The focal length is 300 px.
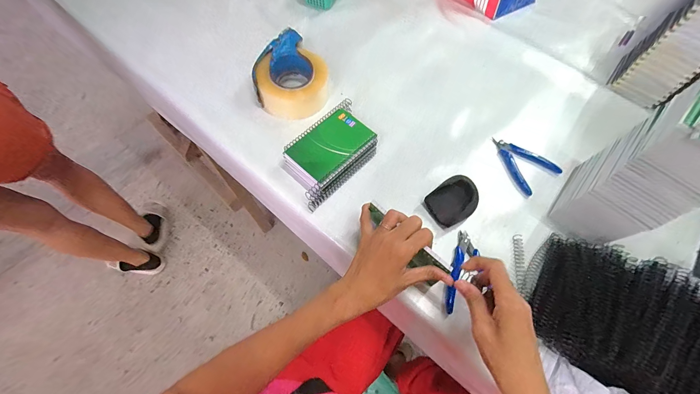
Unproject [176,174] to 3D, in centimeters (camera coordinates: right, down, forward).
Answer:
(-72.9, -9.6, 126.8)

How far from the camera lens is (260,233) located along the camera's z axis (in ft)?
4.047

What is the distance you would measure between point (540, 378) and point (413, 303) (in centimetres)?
16.5

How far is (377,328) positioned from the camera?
60.1 cm

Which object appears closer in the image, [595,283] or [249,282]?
[595,283]

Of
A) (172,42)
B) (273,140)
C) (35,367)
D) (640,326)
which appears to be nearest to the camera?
(640,326)

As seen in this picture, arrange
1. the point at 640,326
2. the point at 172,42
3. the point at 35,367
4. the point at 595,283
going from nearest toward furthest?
the point at 640,326
the point at 595,283
the point at 172,42
the point at 35,367

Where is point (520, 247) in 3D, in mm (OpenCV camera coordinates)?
(258, 76, 455)

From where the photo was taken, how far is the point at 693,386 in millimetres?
328

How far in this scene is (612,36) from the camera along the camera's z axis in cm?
68.5

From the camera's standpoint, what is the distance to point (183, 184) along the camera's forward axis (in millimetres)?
1246

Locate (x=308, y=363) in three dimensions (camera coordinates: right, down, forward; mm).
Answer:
(-72, 291, 529)

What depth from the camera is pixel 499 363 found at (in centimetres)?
29.6

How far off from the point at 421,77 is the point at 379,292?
17.70 inches

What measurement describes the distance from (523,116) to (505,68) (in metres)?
0.120

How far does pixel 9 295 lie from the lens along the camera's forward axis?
0.998 m

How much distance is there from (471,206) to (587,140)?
11.12 inches

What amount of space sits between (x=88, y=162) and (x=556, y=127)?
159.4 cm

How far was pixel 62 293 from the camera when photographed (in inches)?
40.66

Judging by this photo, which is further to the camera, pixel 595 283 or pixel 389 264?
pixel 595 283

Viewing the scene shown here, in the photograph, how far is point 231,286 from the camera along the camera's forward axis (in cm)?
114.1

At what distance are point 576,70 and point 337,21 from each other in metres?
0.518

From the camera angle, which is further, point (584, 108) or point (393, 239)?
point (584, 108)
